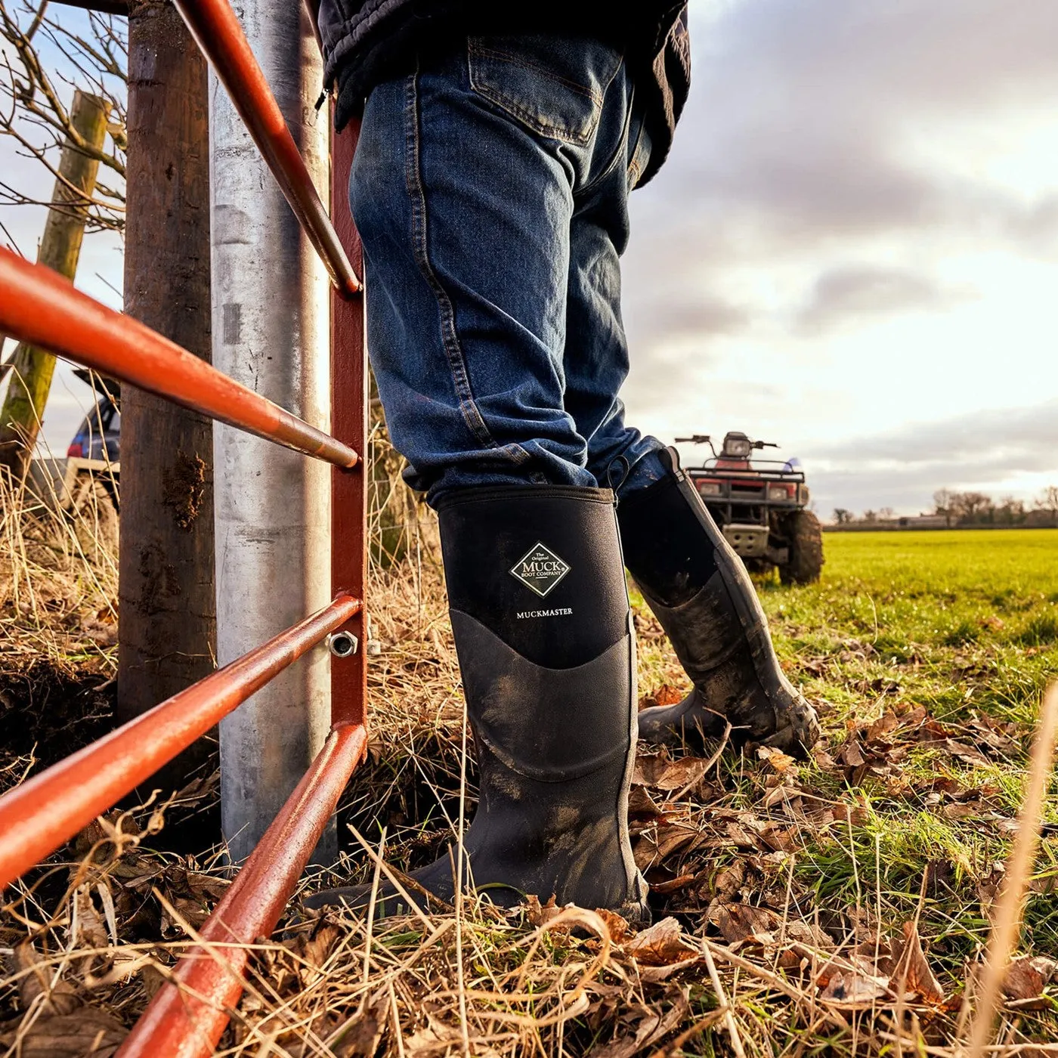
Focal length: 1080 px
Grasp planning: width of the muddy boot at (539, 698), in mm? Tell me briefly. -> About 187 millimetres across.
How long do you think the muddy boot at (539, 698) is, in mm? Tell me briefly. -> Around 459 millimetres long.
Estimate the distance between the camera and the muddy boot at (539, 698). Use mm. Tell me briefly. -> About 1186 millimetres.
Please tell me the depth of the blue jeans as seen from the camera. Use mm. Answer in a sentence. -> It's roughly 1138 millimetres from the lens.
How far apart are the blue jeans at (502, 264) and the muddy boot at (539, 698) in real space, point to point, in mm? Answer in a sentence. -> I'd say 470 millimetres.
